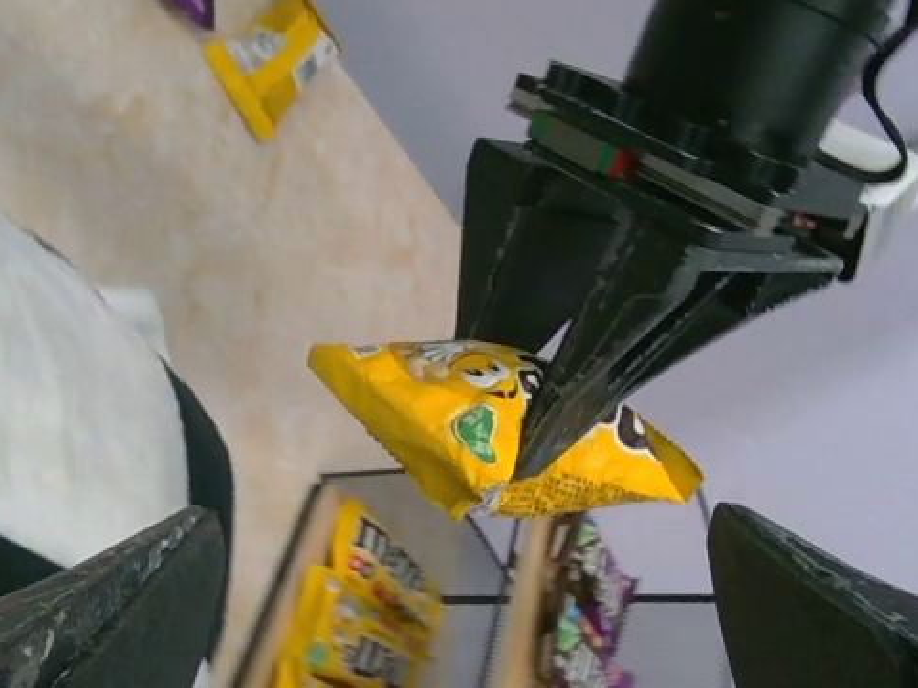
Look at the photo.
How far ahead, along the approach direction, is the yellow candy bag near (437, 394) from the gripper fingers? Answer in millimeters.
58 mm

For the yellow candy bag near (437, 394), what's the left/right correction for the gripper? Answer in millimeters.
left by 8 mm

